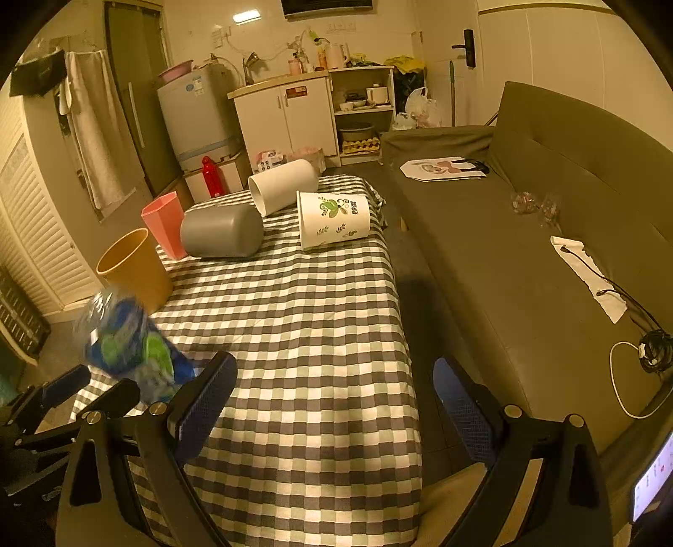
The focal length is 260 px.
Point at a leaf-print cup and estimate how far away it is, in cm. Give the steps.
Pixel: (328, 217)
Edges: (299, 220), (369, 214)
Span in pixels = sqrt((369 - 299)^2 + (220 - 214)^2) = 70 px
Real span: about 8.0 cm
Depth = focal length * real span / span in pixels = 260 * 8.0 / 70 = 29.7 cm
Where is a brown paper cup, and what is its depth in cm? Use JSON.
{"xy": [131, 264], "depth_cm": 22.8}
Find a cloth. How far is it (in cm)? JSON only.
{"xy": [311, 452], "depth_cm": 15.2}
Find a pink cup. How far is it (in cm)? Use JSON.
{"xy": [164, 215], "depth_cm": 30.2}
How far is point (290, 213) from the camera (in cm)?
39.9
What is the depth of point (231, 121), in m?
1.627
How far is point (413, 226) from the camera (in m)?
0.775
